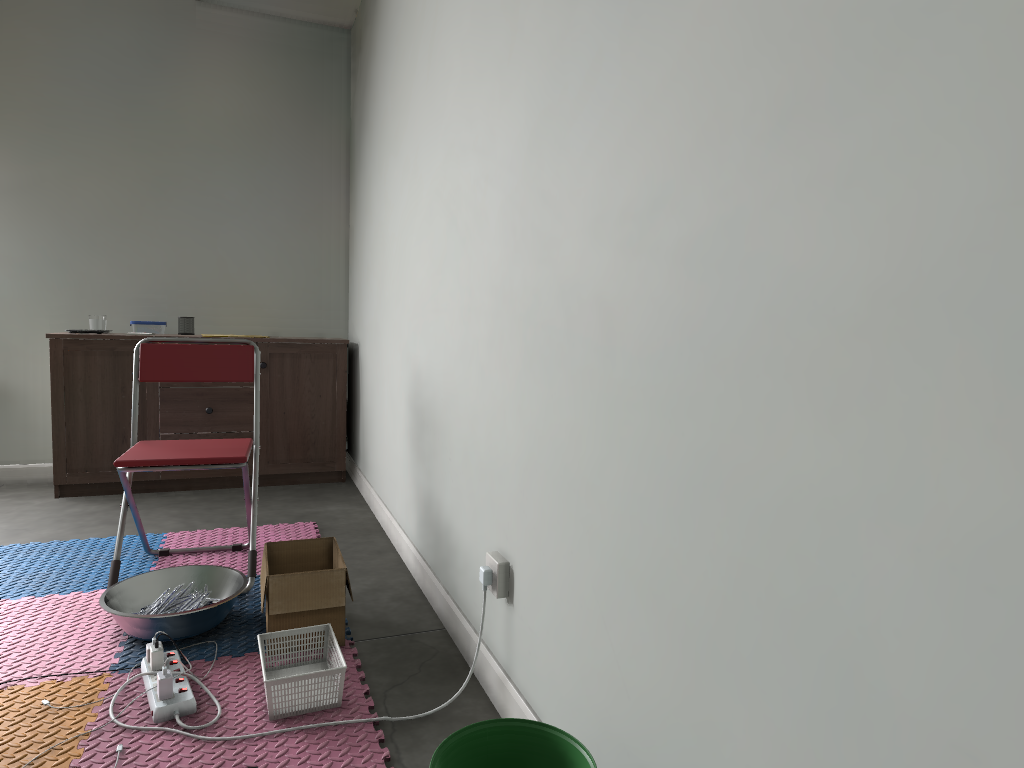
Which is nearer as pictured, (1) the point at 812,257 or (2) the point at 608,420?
(1) the point at 812,257

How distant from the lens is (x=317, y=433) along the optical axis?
362.6 centimetres

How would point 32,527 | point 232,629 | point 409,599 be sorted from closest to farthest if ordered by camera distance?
point 232,629, point 409,599, point 32,527

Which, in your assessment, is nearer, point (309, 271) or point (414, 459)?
point (414, 459)

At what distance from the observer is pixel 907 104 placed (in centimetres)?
59.2

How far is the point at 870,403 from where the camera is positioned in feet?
2.063

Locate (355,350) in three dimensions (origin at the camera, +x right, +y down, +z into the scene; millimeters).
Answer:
(-887, -190, 3760)

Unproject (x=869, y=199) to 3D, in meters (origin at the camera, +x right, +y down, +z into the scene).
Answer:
(0.339, -0.175, 0.629)

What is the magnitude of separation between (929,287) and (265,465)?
3.442 metres

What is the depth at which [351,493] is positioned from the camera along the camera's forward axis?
3.484 meters

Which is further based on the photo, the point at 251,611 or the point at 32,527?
the point at 32,527

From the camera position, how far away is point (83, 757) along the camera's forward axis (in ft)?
4.369

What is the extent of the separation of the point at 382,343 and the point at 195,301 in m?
1.423

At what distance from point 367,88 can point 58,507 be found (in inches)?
98.13

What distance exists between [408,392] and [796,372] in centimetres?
190.5

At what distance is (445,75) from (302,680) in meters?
1.730

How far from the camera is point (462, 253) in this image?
6.053 ft

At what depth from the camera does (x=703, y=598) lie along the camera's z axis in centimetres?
86.3

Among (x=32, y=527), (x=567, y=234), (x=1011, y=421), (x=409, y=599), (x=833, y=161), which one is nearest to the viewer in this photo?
(x=1011, y=421)

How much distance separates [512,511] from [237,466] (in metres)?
1.073

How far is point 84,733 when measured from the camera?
4.600 feet

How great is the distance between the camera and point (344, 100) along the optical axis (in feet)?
12.802

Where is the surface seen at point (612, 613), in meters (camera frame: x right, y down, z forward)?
(0.164, 0.374, 1.081)
